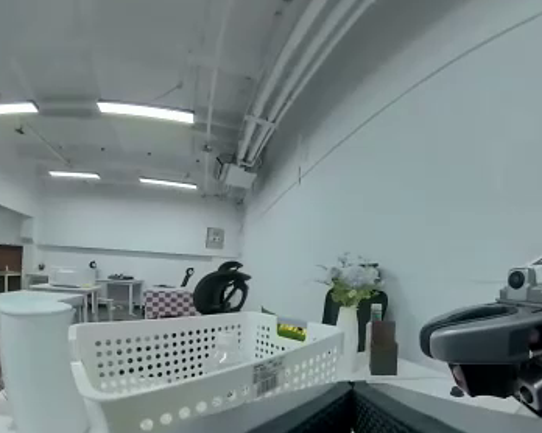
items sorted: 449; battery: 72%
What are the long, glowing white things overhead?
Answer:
They are ceiling lights.
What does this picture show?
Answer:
A white plastic basket stands on a table among other items in a large white-walled room, with robot hardware at the edge of the view and more tables in the background.
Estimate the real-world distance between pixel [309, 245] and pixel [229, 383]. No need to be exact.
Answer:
7 feet.
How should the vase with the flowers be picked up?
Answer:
Grip it gently around its body and keep it upright so that the flowers don't fall out.
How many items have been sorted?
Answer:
449 items
